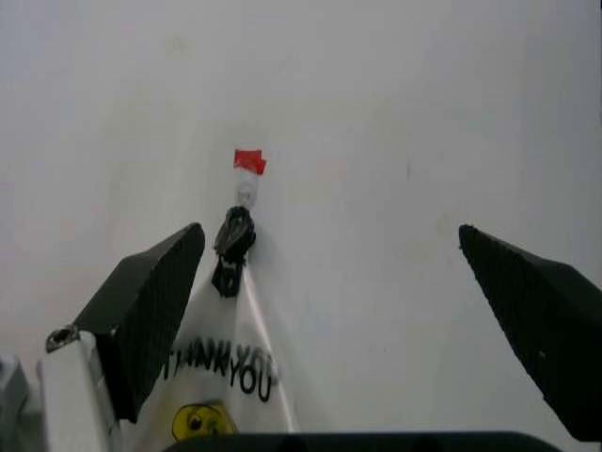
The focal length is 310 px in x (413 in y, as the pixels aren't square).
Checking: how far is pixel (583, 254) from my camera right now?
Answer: approximately 39.5 cm
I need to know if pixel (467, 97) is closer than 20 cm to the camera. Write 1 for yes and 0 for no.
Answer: 0
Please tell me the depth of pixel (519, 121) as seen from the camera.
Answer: approximately 43.5 cm
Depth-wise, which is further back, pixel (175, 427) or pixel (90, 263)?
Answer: pixel (90, 263)
